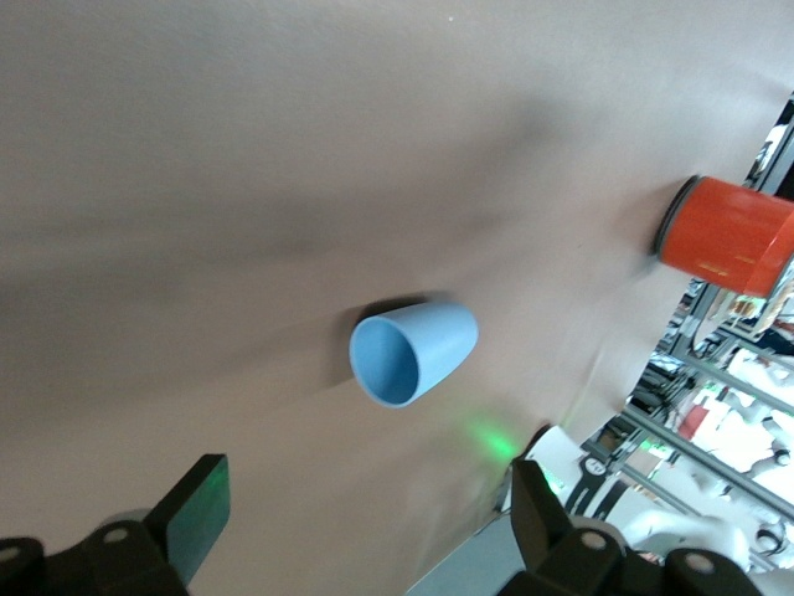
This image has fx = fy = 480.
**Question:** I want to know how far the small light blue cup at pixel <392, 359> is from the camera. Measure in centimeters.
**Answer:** ~42.5 centimeters

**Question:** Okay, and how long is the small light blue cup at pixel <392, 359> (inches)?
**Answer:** ~4.8 inches

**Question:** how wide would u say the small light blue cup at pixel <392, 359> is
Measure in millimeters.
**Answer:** ~71 millimeters

